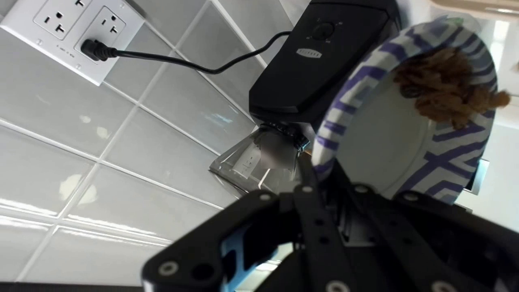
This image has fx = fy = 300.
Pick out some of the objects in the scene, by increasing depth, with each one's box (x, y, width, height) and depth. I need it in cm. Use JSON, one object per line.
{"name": "brown food scrap", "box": [394, 48, 116, 81], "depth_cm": 16.5}
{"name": "white electrical outlet", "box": [0, 0, 144, 86], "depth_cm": 34.0}
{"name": "black power cord", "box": [81, 31, 210, 43], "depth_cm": 35.0}
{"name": "black coffee grinder", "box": [210, 0, 191, 193], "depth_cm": 39.6}

